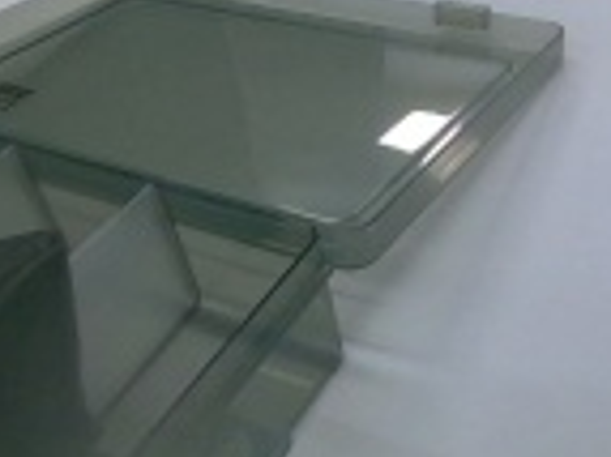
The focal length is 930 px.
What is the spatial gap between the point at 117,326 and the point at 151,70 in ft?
0.46

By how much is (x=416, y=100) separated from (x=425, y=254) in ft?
0.22

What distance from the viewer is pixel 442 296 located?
0.778 ft

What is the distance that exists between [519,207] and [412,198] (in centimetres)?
3.2

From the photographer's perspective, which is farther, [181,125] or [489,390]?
[181,125]

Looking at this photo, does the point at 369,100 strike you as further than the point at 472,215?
Yes

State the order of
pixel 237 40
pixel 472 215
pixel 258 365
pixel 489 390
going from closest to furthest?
pixel 258 365
pixel 489 390
pixel 472 215
pixel 237 40

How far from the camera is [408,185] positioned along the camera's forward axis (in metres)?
0.24

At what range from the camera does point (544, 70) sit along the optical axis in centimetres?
29.0

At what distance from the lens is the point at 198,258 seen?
0.23 metres

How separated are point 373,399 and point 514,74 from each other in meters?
0.11

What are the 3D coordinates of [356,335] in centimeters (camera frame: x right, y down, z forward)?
(1.3, 2.7, 23.4)

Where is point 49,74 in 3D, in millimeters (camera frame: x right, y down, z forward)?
(-92, -57, 356)

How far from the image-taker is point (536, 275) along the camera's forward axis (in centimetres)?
23.5

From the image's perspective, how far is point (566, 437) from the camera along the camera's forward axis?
0.650ft

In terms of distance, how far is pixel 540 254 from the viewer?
0.24 meters

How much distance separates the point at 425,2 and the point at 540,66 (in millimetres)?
66

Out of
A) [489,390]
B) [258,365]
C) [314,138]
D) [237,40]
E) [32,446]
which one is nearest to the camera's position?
[32,446]

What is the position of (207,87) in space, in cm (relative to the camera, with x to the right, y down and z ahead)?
(-3.2, -4.8, 32.5)

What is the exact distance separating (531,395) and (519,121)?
105mm

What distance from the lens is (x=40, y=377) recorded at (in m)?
0.09

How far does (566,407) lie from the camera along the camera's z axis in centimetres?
20.3
